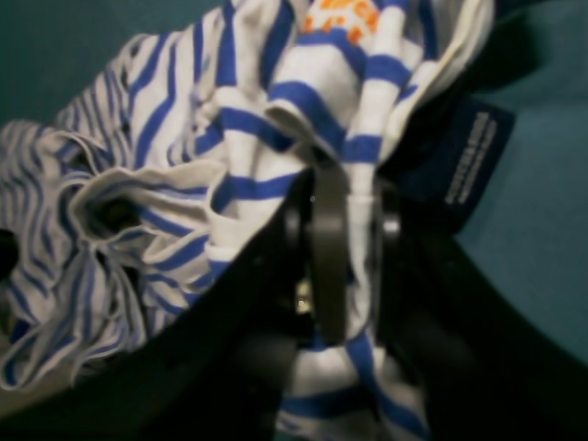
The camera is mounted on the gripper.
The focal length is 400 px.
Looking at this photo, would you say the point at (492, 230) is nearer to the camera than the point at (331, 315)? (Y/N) N.
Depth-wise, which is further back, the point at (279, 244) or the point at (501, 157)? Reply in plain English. The point at (501, 157), by depth.
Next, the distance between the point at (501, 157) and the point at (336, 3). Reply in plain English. Somewhere around 6.3 centimetres.
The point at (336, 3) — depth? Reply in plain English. It's 10.2 centimetres away.
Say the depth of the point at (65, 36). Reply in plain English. I'd say 34.9 centimetres.
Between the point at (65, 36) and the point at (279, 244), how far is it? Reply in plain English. Estimated: 35.3 centimetres.
